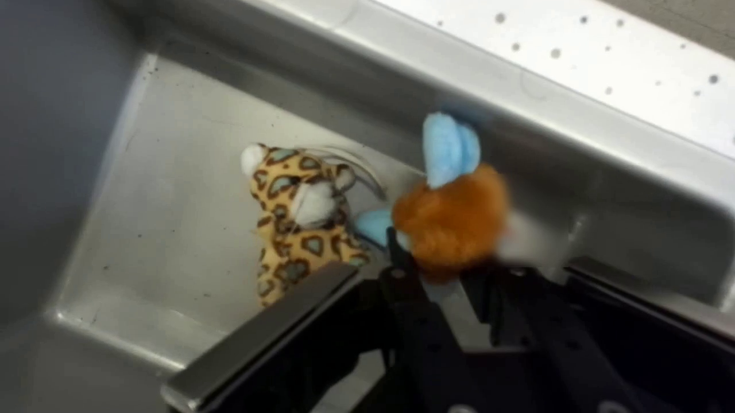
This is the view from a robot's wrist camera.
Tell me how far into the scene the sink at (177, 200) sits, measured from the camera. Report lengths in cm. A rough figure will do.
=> 19 cm
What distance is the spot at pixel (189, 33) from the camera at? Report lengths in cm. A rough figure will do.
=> 18 cm
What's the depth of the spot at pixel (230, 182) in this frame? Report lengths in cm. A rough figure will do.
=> 19 cm
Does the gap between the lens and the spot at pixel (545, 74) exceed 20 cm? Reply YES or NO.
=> NO
